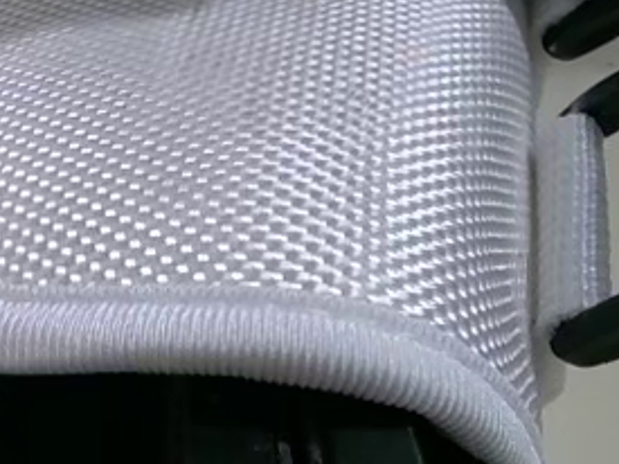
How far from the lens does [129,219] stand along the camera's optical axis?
0.242 ft

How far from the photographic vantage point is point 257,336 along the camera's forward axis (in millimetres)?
64

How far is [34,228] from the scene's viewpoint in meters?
0.074

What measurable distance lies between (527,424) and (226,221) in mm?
29

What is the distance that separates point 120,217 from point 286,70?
25 mm

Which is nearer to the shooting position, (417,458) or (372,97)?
(417,458)

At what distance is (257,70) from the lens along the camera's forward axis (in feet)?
0.289

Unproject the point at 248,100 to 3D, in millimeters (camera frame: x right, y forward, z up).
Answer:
(-6, 85, 13)

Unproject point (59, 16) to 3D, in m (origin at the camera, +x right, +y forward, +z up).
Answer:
(-0.027, 0.093, 0.023)

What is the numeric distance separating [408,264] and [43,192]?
0.106 ft

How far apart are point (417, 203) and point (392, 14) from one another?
0.028 m

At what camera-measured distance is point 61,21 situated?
9.3cm

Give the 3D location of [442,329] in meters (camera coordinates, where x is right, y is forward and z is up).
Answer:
(0.010, 0.071, -0.008)

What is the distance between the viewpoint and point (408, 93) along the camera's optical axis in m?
0.091

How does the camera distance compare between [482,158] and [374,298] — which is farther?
[482,158]

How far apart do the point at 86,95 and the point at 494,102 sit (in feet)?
0.144

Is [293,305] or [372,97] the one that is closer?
[293,305]

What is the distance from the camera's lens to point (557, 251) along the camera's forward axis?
3.90 inches

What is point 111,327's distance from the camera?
0.214ft

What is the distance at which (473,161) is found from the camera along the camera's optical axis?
9.1 cm

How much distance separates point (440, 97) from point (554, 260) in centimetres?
2.2
